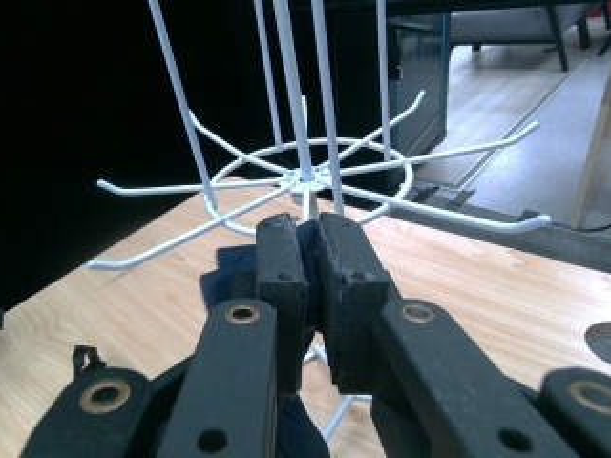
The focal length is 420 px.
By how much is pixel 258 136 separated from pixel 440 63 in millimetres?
882

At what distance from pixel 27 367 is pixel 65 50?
0.803 meters

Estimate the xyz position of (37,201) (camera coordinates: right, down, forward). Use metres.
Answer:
(-0.636, -0.066, 0.931)

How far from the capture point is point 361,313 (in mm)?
79

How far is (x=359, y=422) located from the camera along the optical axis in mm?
310

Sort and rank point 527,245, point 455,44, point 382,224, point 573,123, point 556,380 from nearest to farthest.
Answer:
point 556,380
point 382,224
point 527,245
point 573,123
point 455,44

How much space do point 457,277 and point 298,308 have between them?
14.80 inches

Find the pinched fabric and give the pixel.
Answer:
[312, 252]

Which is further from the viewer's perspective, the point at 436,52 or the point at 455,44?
the point at 455,44

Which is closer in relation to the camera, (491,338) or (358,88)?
(491,338)

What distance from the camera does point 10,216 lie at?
0.886 m

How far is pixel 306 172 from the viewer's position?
0.670 feet

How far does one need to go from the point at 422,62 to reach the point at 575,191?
2.482 ft

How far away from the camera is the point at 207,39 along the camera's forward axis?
1276 millimetres

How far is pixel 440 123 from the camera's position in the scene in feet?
6.545

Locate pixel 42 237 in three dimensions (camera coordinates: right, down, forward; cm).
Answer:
(-64.2, 2.1, 96.2)

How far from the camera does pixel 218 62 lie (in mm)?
1330

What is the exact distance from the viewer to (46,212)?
0.958 metres
